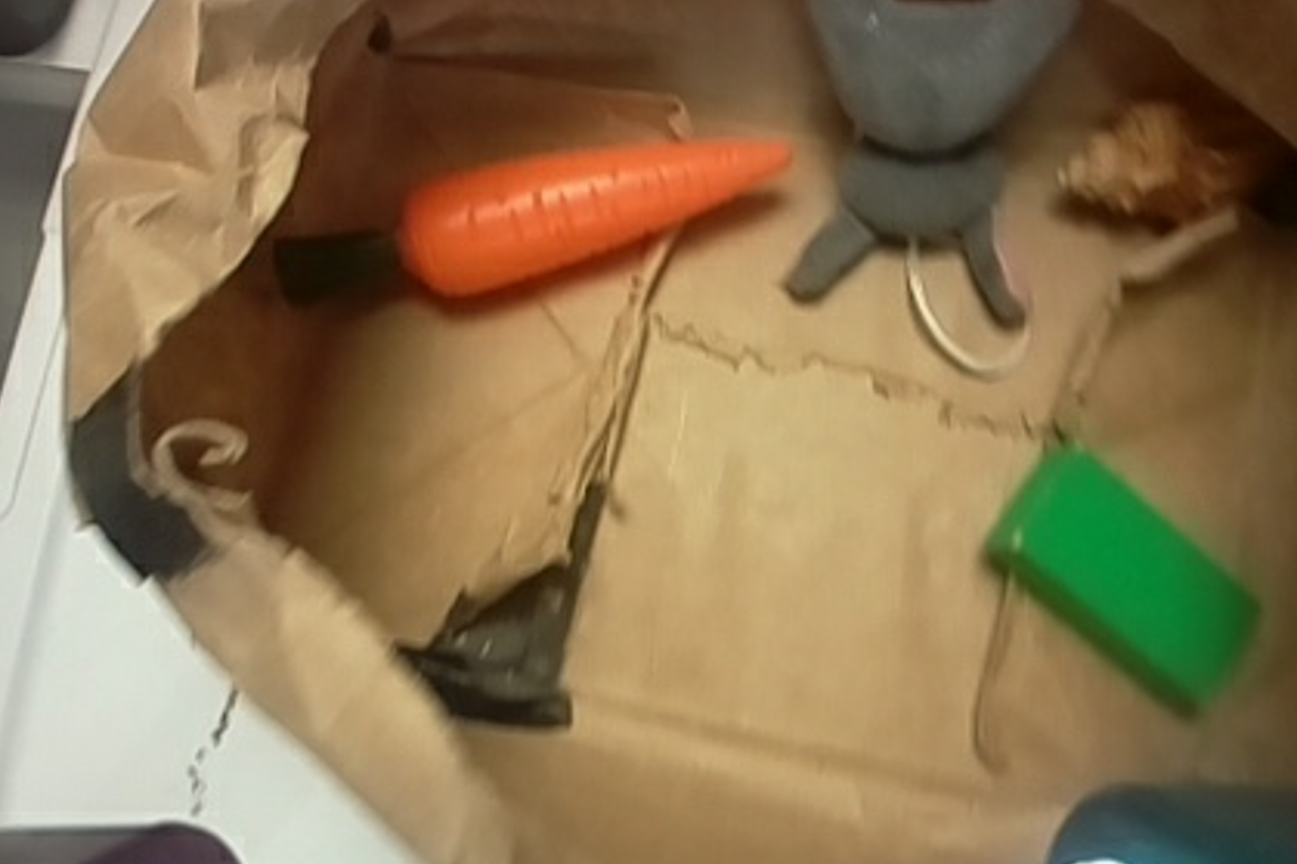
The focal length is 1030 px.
At its longest, the green block at (x=1081, y=543) measures roughly 0.065 m.
The green block at (x=1081, y=543) measures 0.032 m across.
The camera is separated from the green block at (x=1081, y=543) by 0.228 m.
